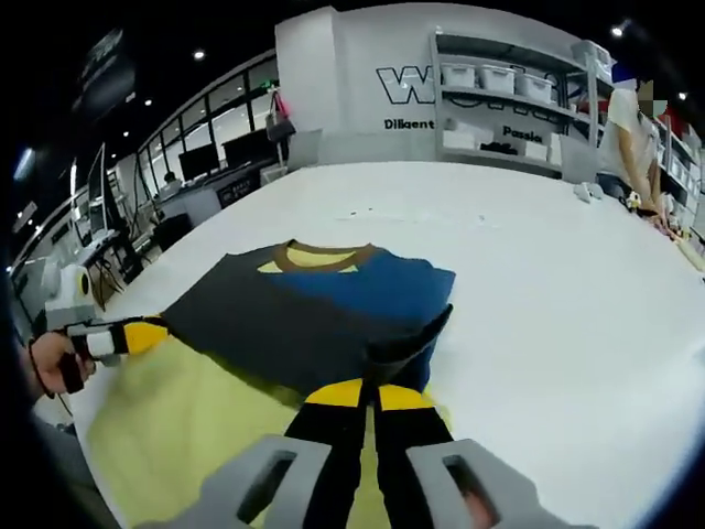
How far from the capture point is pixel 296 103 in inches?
75.37

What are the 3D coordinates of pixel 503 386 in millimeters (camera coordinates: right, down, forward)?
(98, 79, 133)

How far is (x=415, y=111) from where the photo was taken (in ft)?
6.453

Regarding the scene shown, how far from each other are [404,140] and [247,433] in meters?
1.116

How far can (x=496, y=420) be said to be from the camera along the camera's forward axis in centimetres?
11.4

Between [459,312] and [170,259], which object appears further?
[170,259]

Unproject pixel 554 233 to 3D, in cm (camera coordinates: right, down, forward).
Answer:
(32.7, -7.5, 30.4)

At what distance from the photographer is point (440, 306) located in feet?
0.629

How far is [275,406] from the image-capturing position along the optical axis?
13.8 cm

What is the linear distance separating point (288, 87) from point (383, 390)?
2.849 metres

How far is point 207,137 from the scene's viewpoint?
3026 mm

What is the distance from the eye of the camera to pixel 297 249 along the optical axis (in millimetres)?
317

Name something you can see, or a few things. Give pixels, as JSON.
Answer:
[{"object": "person", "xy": [633, 121]}, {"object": "yellow-green template", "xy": [187, 430]}]

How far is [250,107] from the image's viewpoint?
2.570 metres

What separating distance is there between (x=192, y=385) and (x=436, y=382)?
0.206 meters

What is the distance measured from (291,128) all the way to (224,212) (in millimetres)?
2060

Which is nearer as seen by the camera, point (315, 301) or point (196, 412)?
point (196, 412)
